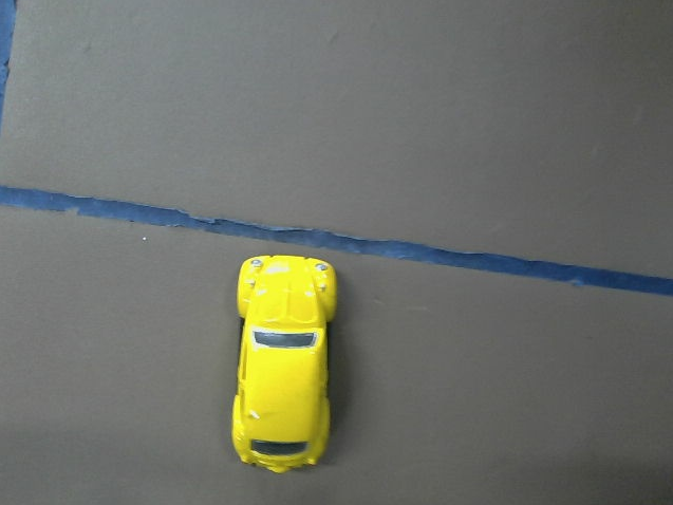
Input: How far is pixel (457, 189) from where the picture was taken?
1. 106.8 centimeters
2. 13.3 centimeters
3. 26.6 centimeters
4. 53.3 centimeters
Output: 3
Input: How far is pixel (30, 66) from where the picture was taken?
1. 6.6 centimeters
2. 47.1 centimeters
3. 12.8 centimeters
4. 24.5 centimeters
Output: 4
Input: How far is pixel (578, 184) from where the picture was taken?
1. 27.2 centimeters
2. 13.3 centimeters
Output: 1
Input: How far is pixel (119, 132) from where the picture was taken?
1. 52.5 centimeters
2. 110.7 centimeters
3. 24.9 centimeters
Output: 3
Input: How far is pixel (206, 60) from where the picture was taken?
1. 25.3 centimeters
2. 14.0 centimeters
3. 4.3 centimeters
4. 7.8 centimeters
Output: 1
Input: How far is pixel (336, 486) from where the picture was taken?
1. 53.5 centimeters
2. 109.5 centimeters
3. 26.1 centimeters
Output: 3
